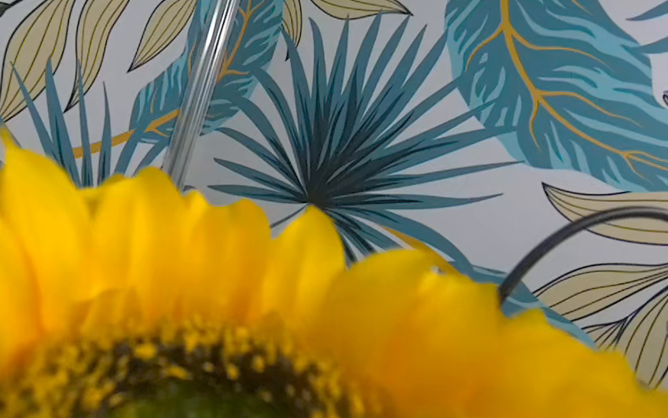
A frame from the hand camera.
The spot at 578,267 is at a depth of 706 millimetres.
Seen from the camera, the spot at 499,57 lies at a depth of 746 millimetres.
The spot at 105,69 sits 713 millimetres from the camera.
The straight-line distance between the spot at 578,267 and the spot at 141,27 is 662 millimetres.
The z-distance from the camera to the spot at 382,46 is 799 millimetres.
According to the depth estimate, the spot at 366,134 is 799 millimetres from the camera.
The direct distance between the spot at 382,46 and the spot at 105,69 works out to 406 millimetres.
